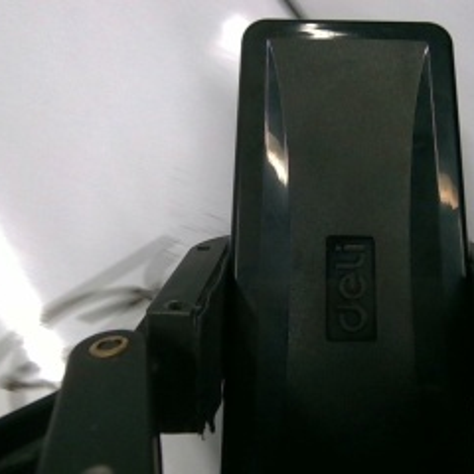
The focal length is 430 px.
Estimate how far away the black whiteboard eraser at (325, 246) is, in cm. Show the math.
Physical span: about 4.3 cm
Opposite edges: (232, 246), (465, 246)
Span in pixels = 465 - 232 = 233 px
Distance = focal length * physical span / span in pixels = 430 * 4.3 / 233 = 7.9 cm
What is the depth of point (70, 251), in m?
0.111
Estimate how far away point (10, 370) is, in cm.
10.4
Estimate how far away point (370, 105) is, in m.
0.083
